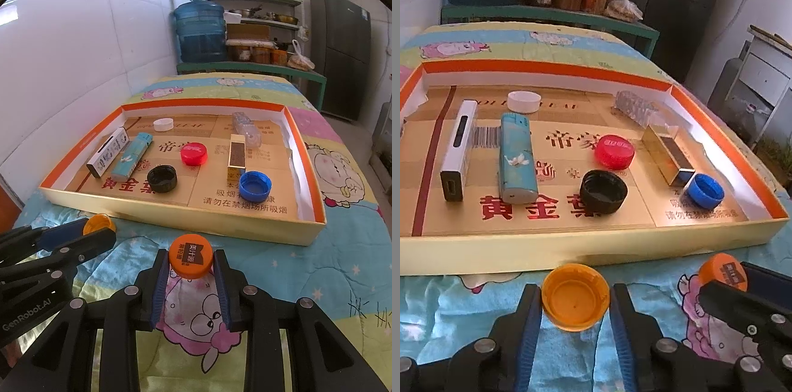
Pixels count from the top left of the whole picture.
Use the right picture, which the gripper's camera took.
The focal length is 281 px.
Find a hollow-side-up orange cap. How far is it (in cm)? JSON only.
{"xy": [577, 303], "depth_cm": 12.6}
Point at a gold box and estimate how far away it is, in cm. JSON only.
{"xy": [669, 159], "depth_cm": 21.4}
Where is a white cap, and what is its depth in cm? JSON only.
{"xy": [524, 102], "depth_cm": 23.0}
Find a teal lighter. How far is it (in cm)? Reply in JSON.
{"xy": [516, 159], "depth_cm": 17.4}
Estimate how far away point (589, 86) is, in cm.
29.8
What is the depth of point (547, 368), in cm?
11.2
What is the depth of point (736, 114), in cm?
133.9
